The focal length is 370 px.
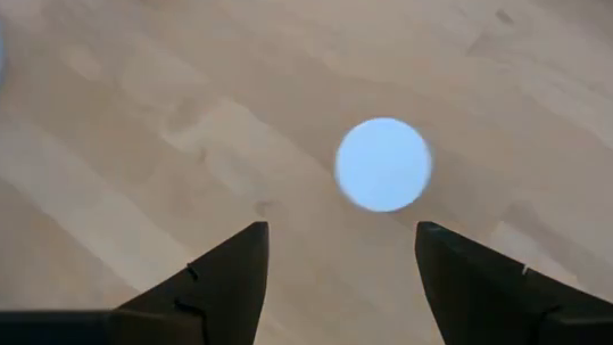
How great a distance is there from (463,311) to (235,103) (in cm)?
17.9

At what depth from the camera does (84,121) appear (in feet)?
0.82

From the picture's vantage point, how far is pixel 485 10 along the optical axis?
0.19 meters

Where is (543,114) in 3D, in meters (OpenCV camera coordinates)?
(0.122, -0.030, 0.188)

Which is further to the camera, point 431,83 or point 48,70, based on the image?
point 48,70

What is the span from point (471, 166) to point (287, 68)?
0.12 metres

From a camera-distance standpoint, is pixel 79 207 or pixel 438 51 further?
pixel 79 207

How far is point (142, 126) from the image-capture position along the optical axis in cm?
23.9

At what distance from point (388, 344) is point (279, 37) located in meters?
0.19

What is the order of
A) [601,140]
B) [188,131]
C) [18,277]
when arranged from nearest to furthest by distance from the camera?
1. [601,140]
2. [188,131]
3. [18,277]

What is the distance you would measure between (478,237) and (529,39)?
0.11m

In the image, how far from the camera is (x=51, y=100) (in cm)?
25.7

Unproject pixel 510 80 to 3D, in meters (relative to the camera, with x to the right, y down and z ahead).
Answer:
(0.106, -0.048, 0.190)

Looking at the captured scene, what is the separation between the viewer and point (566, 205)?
0.19 metres

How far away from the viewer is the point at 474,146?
0.642 feet

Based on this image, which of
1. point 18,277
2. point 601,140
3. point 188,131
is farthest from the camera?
point 18,277

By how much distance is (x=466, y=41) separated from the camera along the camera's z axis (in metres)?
0.19

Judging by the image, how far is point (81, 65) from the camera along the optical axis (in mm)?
250

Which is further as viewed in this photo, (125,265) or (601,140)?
(125,265)

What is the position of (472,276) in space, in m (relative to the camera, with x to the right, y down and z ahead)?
(0.034, 0.021, 0.075)

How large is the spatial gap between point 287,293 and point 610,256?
0.17 m

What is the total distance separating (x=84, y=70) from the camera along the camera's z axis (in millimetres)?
249
